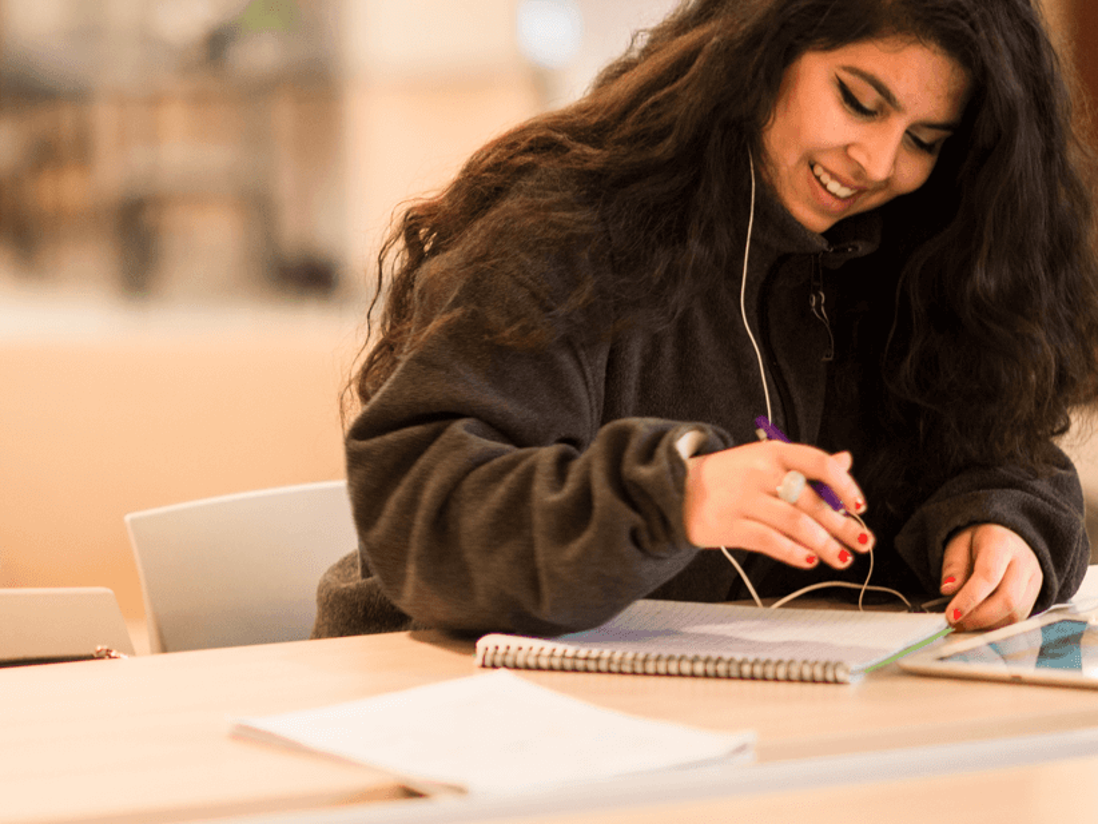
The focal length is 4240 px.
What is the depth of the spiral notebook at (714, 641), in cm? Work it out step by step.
Edges: (486, 635), (906, 653)
Real size ≈ 31.0 cm
Apparent size = √((906 − 486)² + (653 − 635)²) = 420 px
Depth = focal length × real size ÷ apparent size = 4240 × 31.0 ÷ 420 = 313.0 cm
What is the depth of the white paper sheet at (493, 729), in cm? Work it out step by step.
Edges: (232, 729), (739, 733)
Real size ≈ 34.6 cm
Apparent size = √((739 − 232)² + (733 − 729)²) = 507 px
Depth = focal length × real size ÷ apparent size = 4240 × 34.6 ÷ 507 = 289.4 cm
